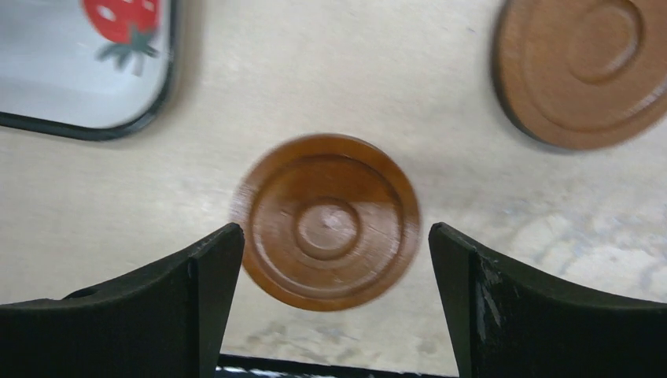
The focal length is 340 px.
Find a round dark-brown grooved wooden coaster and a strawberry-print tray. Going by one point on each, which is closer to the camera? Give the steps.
Round dark-brown grooved wooden coaster: pixel (325, 206), depth ≈ 20.1 cm
Strawberry-print tray: pixel (86, 49), depth ≈ 16.9 cm
Compare the depths: 16.9 < 20.1
Answer: strawberry-print tray
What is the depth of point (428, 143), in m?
0.194
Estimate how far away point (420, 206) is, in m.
0.205
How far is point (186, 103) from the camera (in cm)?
18.3
